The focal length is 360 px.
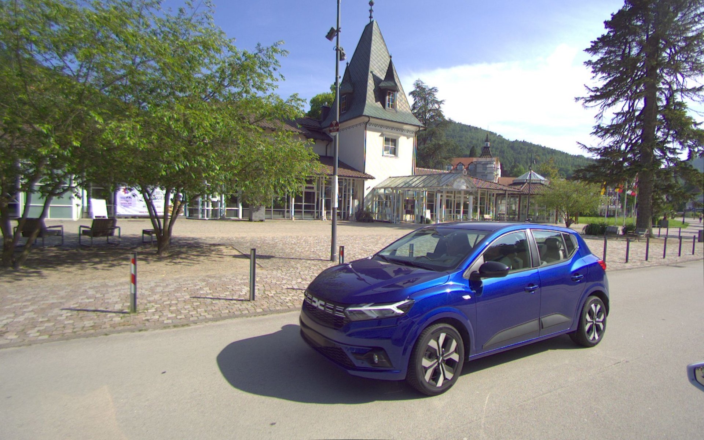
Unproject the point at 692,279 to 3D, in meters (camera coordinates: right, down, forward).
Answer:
(8.93, 1.44, 9.56)

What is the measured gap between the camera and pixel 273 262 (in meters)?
9.20

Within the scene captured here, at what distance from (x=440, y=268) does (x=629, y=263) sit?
12.6 meters

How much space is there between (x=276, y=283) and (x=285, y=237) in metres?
6.82

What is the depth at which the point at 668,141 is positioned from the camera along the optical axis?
81.9ft

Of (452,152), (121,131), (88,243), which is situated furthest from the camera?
(452,152)

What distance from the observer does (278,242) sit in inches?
502

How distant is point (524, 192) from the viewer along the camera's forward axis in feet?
144

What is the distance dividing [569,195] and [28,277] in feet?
120

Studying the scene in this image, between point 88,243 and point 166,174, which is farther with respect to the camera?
point 88,243

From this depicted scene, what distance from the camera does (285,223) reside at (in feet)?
67.5

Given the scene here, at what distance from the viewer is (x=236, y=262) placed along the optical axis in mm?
9146

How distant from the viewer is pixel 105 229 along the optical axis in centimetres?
1072

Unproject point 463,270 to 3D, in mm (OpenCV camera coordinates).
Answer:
(1076, 455, 3576)

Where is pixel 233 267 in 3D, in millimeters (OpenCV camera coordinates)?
(-2897, 1018, 8612)

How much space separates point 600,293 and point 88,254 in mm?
10512

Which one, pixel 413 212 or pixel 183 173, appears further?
pixel 413 212

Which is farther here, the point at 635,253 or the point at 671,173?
the point at 671,173

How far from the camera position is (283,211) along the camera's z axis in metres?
26.6

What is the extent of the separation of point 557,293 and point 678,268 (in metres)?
11.2

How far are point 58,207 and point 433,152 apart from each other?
46820mm

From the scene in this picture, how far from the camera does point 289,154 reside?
33.4ft

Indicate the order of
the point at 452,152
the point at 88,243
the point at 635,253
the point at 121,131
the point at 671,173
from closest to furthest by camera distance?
the point at 121,131
the point at 88,243
the point at 635,253
the point at 671,173
the point at 452,152
